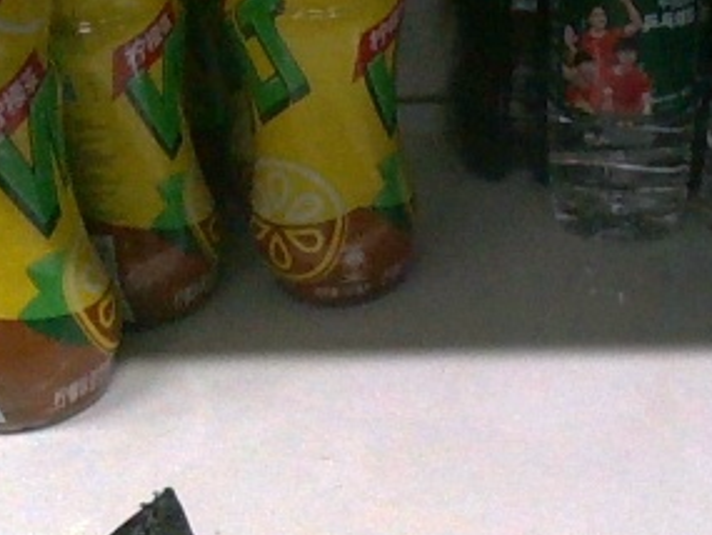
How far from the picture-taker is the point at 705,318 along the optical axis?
0.387 meters

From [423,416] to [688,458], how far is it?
3.55 inches

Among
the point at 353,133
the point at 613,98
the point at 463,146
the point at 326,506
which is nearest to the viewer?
the point at 326,506

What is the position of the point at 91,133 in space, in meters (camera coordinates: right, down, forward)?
(-0.089, -0.045, 0.363)

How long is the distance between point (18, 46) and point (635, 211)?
25.9cm

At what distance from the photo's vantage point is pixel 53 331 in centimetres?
33.6

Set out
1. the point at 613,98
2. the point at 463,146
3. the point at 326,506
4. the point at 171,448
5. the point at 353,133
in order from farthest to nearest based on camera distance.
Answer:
the point at 463,146, the point at 613,98, the point at 353,133, the point at 171,448, the point at 326,506

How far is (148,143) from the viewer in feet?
1.226

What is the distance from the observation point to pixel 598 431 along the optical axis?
1.077 feet

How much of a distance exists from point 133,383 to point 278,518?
0.093m

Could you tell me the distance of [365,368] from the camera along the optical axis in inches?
14.63

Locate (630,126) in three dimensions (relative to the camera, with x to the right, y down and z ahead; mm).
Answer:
(116, -60, 416)

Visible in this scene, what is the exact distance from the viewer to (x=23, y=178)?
316 millimetres

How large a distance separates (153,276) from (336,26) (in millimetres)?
117

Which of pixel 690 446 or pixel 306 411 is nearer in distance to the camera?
pixel 690 446

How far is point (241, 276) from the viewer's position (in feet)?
1.432

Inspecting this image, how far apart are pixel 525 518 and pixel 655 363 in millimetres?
98

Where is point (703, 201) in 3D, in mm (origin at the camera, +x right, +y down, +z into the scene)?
(160, -31, 450)

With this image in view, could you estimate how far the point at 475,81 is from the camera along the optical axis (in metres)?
0.492

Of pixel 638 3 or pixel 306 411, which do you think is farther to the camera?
pixel 638 3

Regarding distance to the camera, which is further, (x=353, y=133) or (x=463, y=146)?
(x=463, y=146)

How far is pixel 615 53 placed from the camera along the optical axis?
40.3 centimetres

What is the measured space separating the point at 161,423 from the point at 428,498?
0.327ft
